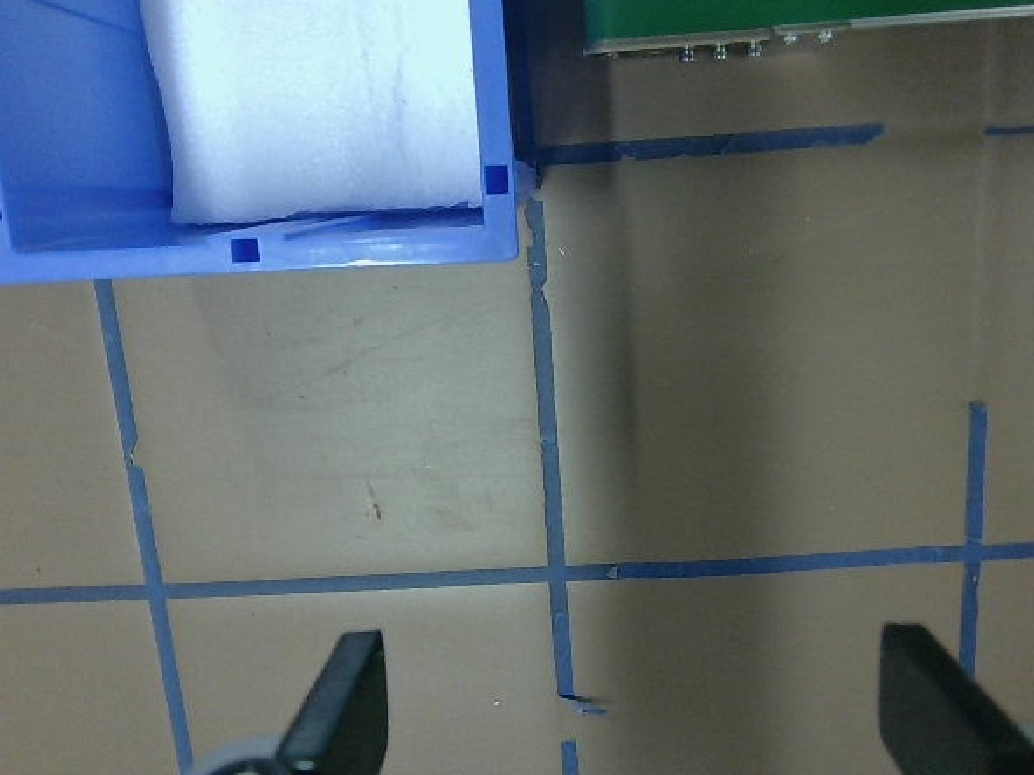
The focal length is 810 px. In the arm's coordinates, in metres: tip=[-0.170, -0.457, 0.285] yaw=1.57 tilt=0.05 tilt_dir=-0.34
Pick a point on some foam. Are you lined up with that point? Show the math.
Foam: at (311, 58)
Going straight down, the gripper lands at: (598, 375)
Error right in the image ≈ -0.135 m
Error up in the image ≈ 0.166 m
Image right, in the arm's axes = (cos(yaw), sin(yaw)) = (cos(1.57), sin(1.57)) = (0.001, 1.000)
Image up, in the arm's axes = (-sin(yaw), cos(yaw)) = (-1.000, 0.001)
Move = error right × image right + error up × image up = -0.135 × (0.001, 1.000) + 0.166 × (-1.000, 0.001) = (-0.166, -0.135) m
Goal = tip + move = (-0.170, -0.457) + (-0.166, -0.135) = (-0.336, -0.592) m
Distance to move = √((-0.166)² + (-0.135)²) = 0.214 m
Lined up (within 0.02 m)? 0.214 ≥ 0.02, so no
